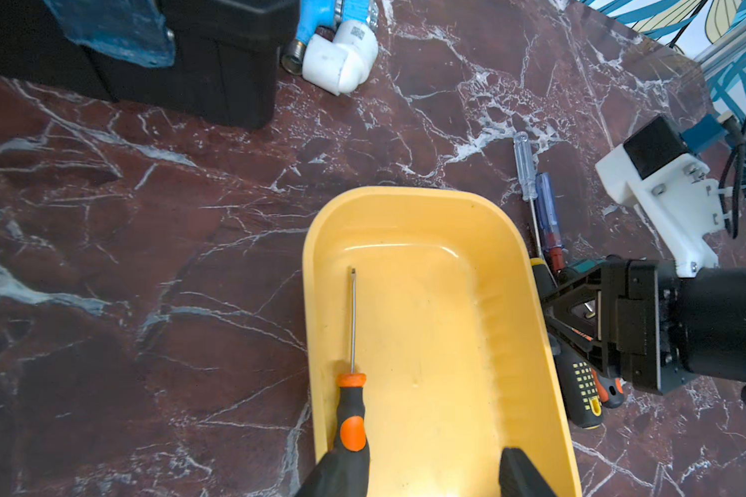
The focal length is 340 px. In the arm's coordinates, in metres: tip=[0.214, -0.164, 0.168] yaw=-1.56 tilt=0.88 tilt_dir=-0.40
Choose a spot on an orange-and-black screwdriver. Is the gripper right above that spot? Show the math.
Orange-and-black screwdriver: pixel (351, 443)
Going straight down, the gripper lands at: (324, 421)
Offset right in the picture ≈ 0.014 m
Offset up in the picture ≈ -0.011 m
Picture right, in the arm's axes = (cos(yaw), sin(yaw)) = (cos(-1.56), sin(-1.56)) = (0.011, -1.000)
Picture up, in the arm's axes = (-sin(yaw), cos(yaw)) = (1.000, 0.011)
Move = offset right × picture right + offset up × picture up = 0.014 × (0.011, -1.000) + (-0.011) × (1.000, 0.011) = (-0.011, -0.014) m
Goal = tip + move = (0.214, -0.164) + (-0.011, -0.014) = (0.203, -0.178) m
Distance to move = √((-0.011)² + (-0.014)²) = 0.018 m
Lined up (within 0.02 m)? 0.018 < 0.02, so yes
